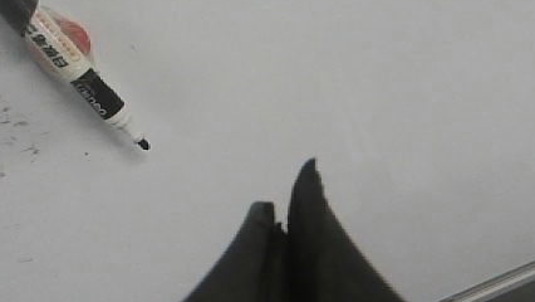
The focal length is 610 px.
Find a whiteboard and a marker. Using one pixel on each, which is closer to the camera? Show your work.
Whiteboard: pixel (401, 9), depth ≈ 39.6 cm
Marker: pixel (58, 43), depth ≈ 31.5 cm
Depths: 31.5 < 39.6
Closer to the camera: marker
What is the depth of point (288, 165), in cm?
40.8
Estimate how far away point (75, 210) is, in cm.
37.3
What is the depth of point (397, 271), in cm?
46.0
